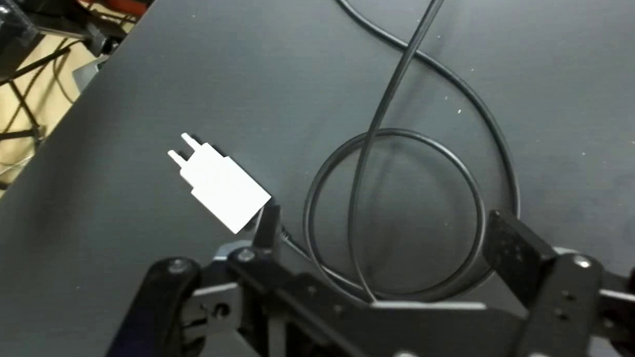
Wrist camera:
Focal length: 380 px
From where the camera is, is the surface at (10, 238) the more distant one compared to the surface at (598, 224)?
yep

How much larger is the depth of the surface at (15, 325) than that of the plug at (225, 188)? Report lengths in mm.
90mm

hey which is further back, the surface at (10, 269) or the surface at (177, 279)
the surface at (10, 269)

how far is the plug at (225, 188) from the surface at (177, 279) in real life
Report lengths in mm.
212mm

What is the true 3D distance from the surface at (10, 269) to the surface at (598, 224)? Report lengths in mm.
522mm

